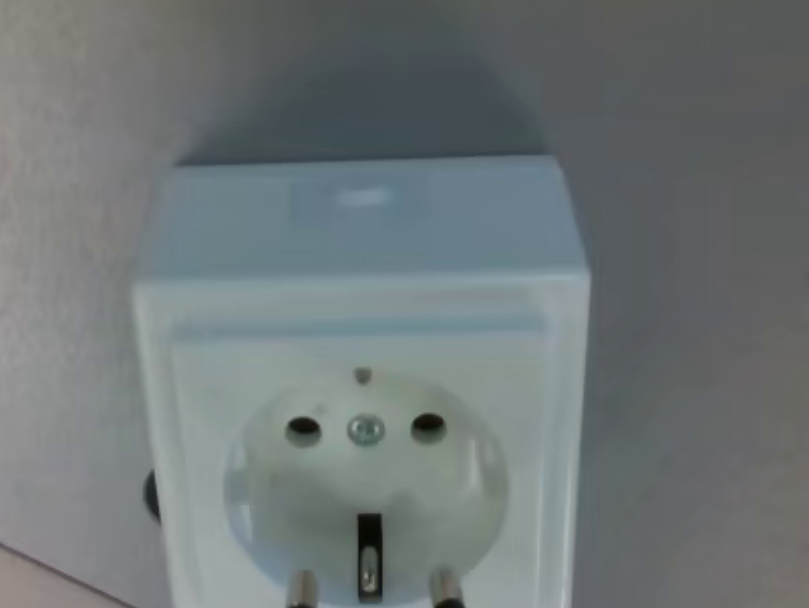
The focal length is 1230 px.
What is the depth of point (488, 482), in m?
0.17
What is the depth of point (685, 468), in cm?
22.3
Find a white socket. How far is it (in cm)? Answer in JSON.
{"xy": [361, 329], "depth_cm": 15.8}
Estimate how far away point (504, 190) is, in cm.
18.1
